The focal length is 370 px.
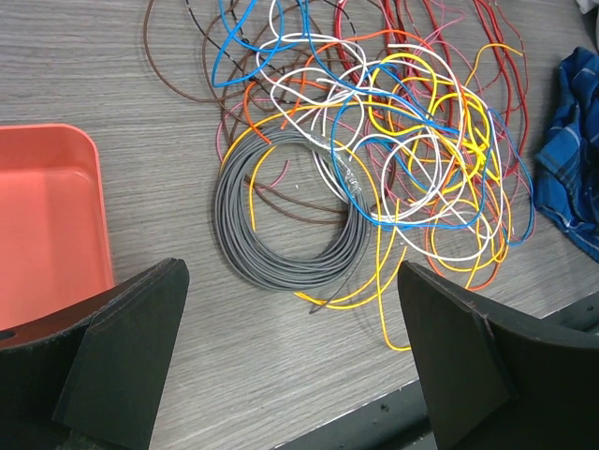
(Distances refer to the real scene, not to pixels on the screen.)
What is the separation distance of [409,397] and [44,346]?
1.019 feet

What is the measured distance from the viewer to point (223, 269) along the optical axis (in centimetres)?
24.5

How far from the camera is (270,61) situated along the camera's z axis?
0.286 metres

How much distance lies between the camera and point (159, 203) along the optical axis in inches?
9.23

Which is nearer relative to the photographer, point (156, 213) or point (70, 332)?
point (70, 332)

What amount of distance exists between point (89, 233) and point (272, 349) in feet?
0.448

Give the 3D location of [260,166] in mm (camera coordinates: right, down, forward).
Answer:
(-29, -44, 268)

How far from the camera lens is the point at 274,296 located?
25.8 centimetres

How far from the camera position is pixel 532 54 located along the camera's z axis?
45.4 cm

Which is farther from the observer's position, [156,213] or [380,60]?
[380,60]

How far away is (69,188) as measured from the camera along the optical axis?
0.212 metres

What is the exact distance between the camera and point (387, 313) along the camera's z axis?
29.7cm

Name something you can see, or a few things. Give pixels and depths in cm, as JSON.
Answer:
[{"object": "shallow orange-red tray", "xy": [47, 215], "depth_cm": 20.5}]

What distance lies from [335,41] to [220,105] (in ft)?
0.384

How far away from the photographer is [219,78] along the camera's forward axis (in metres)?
0.266

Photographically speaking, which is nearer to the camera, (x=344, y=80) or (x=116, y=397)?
(x=116, y=397)

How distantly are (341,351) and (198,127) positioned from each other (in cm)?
19.1

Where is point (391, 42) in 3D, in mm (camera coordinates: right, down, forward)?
(87, -175, 347)
